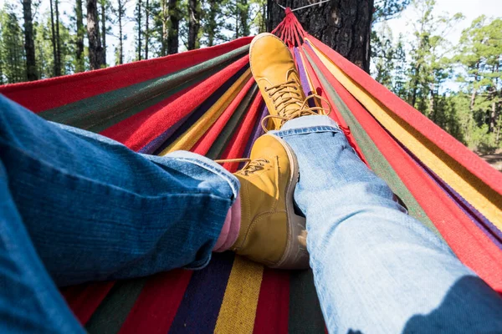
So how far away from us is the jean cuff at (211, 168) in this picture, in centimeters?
65.8
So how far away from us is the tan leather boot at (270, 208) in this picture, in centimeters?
72.6
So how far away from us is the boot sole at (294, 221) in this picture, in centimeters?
73.6
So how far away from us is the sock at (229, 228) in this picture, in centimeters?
66.7
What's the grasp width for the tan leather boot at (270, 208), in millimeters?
90
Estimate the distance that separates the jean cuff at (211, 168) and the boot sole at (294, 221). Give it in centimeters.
19.2
